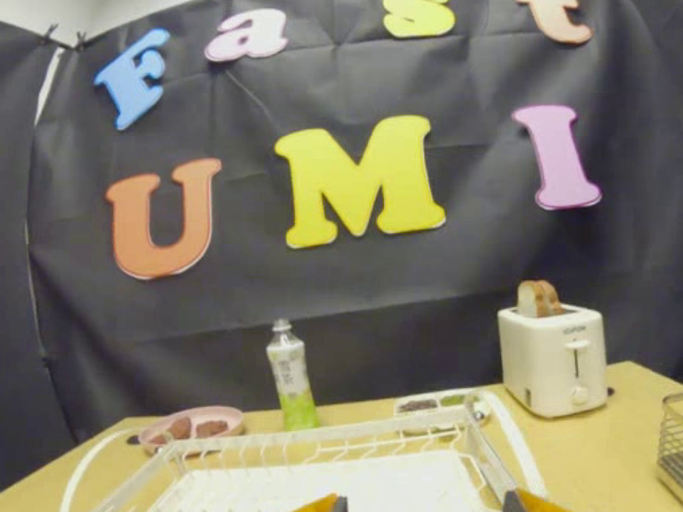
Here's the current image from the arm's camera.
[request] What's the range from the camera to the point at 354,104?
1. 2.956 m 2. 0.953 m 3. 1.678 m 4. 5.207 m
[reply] 2
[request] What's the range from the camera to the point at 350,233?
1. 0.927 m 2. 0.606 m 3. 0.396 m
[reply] 1
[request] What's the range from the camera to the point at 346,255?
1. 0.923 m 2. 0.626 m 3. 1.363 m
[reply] 1
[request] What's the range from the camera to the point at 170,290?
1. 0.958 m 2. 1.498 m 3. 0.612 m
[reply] 1
